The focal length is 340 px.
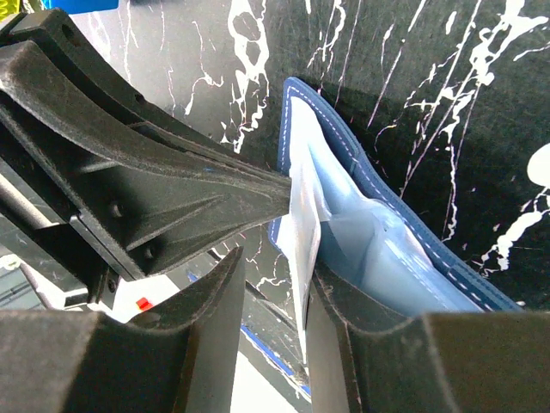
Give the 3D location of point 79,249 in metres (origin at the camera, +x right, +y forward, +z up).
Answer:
(-0.078, 0.133, -0.016)

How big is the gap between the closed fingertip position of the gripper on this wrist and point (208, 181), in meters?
0.042

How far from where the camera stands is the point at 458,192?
11.6cm

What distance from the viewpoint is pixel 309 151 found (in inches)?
5.43

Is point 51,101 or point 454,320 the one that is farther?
point 51,101

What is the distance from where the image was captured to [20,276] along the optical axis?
247.1 centimetres

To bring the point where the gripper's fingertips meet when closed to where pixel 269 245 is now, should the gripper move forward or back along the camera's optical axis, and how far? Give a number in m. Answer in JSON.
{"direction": "forward", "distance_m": 0.069}

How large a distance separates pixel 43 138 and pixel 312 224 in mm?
92

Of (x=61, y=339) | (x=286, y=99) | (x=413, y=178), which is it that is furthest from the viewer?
(x=286, y=99)

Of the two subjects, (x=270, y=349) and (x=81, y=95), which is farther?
(x=270, y=349)

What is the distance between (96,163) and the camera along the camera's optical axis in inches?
4.51

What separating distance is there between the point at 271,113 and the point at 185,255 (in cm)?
7.9

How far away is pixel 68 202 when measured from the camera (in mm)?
115

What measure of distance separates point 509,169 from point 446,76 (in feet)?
0.112

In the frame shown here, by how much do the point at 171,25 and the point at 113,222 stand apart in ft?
0.382

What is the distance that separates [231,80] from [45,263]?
0.378 ft

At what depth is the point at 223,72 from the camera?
0.560ft

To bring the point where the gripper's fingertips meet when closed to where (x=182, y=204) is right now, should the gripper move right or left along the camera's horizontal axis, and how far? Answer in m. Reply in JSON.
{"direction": "left", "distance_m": 0.039}

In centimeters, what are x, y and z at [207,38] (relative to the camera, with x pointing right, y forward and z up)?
(-3.4, 16.7, 8.5)

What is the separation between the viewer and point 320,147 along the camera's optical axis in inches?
5.27

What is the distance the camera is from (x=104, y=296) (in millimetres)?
137

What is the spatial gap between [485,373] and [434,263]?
9.2cm

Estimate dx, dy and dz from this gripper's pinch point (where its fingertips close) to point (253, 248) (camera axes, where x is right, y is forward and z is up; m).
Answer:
(-0.013, 0.085, -0.007)

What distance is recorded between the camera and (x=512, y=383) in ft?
0.098

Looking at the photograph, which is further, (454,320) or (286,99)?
(286,99)

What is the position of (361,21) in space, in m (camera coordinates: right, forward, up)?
(0.029, 0.111, 0.063)

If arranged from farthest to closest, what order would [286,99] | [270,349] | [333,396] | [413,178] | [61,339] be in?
[270,349] → [286,99] → [413,178] → [333,396] → [61,339]
